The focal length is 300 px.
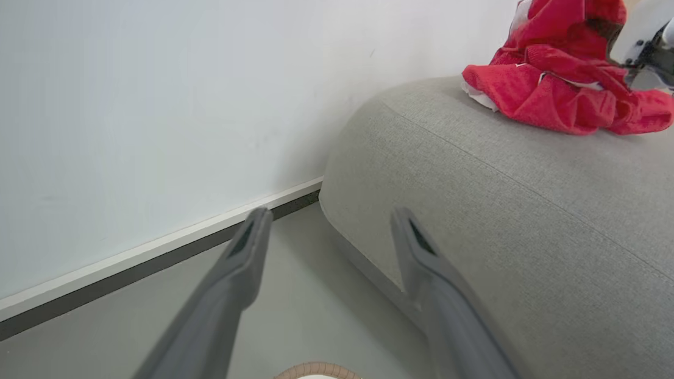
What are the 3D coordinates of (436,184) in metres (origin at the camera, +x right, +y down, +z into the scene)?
(0.121, -0.006, 0.369)

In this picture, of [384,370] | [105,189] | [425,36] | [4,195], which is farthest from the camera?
[425,36]

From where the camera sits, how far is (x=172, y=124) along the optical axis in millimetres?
367

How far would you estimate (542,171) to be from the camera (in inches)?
13.13

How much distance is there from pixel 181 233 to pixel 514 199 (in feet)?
1.551

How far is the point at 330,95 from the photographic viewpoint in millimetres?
550

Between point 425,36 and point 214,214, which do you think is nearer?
point 214,214

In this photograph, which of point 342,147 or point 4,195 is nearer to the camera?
point 4,195

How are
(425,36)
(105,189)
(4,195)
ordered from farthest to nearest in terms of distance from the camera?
(425,36) > (105,189) > (4,195)

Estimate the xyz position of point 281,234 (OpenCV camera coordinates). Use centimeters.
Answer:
(-11.6, 9.3, 61.4)

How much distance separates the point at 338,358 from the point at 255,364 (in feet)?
0.411

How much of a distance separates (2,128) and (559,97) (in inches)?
23.93

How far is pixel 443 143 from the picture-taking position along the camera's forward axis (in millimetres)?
374

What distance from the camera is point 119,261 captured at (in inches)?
16.10

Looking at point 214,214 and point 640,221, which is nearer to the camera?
point 640,221

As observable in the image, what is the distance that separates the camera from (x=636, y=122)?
0.391m

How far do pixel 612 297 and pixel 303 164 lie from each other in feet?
1.620

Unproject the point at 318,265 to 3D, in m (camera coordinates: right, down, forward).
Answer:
(-0.037, 0.149, 0.582)

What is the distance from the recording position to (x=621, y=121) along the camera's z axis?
1.229ft

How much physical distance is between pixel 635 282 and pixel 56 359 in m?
0.659

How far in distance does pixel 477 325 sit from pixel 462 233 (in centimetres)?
31.7

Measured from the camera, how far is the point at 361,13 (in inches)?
19.23

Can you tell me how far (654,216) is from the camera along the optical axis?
297 mm
